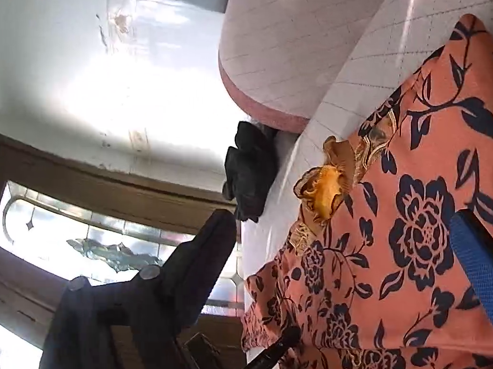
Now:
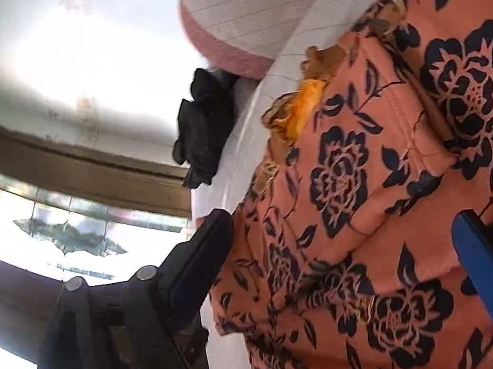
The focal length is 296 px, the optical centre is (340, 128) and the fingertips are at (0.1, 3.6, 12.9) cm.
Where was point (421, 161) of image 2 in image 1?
[393, 266]
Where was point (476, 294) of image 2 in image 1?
[419, 365]
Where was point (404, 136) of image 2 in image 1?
[385, 244]
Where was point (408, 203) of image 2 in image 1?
[383, 292]
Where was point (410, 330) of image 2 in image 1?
out of view
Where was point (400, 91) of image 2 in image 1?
[383, 208]
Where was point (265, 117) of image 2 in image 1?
[296, 187]
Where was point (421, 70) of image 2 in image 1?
[397, 196]
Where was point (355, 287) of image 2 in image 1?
[349, 341]
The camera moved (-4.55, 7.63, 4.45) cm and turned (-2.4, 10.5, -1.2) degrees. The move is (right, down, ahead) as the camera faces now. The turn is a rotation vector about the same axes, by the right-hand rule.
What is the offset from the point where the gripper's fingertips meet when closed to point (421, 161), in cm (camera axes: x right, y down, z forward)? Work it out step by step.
In image 1: (393, 266)
Lens distortion: too large to triangulate
Depth by eye ≈ 14.9 cm
Right of the camera = (x − centre x) × depth / focal length = (421 − 340) × 14.9 / 296 = 4.1 cm
Down from the camera = (y − centre y) × depth / focal length = (161 − 128) × 14.9 / 296 = 1.7 cm
Offset = (right, down, depth) − fingertips = (4.1, 1.7, 14.9) − (0.1, 3.6, 12.9) = (4.0, -1.9, 2.0) cm
Would closing now pinch that exact spot? no
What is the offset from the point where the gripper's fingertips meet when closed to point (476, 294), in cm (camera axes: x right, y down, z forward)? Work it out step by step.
In image 1: (419, 365)
Lens distortion: significant, but it mostly cancels in the depth
Without the rotation = (419, 365) rotated by (2.4, -10.5, 1.2) degrees = (357, 340)
Parallax in x = 357 − 476 = -119 px
Pixels from centre = 357 − 340 = 17 px
Depth = (focal length × move right − pixels from centre × move ahead) / parallax = (296 × (-4.55) − 17 × 4.45) / (-119) = (-1346.8 − 75.65) / (-119) = -1422.45 / (-119) = 12.0 cm
Right of the camera ≈ 6.8 cm
Down from the camera ≈ 8.4 cm
Offset = (right, down, depth) − fingertips = (6.8, 8.4, 12.0) − (0.1, 3.6, 12.9) = (6.7, 4.8, -0.9) cm
Would closing now pinch that exact spot? no
